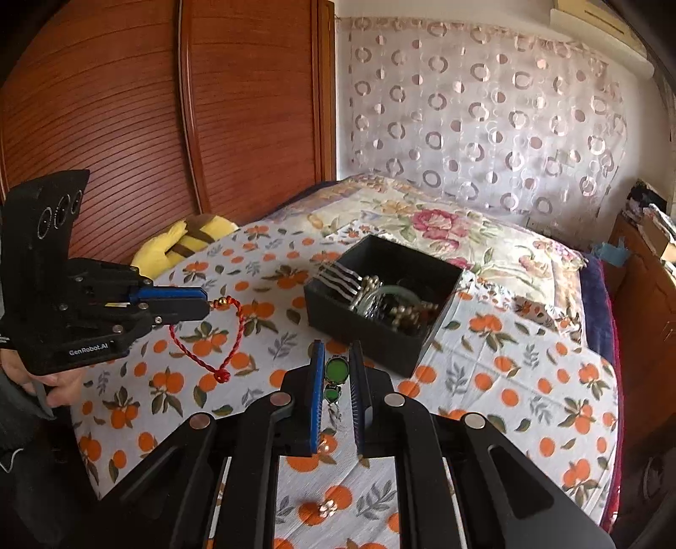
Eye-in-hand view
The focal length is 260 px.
**Question:** Now determine: the spot at (254, 217) or the spot at (212, 152), which is farther from the camera? Answer in a sentence.
**Answer:** That would be the spot at (254, 217).

**Question:** Pick the farther one: the spot at (384, 180) or the spot at (478, 391). Answer in a sentence.
**Answer:** I think the spot at (384, 180).

**Question:** Give an estimate of the distance between the spot at (212, 152) and the spot at (254, 217). [mm] Tell me briefly.
**Answer:** About 371 mm.

**Question:** How distant is the spot at (478, 391) from the spot at (337, 264) in mm? Tell me briefly.
**Answer:** Straight line: 198 mm.

**Question:** Say which is nearer to the lens: the spot at (231, 275) or the spot at (337, 264). Answer in a sentence.
**Answer:** The spot at (337, 264) is nearer.

**Question:** At what distance from the camera does the spot at (542, 394) appear in mm? Answer in a sentence.
**Answer:** It's 193 mm away.

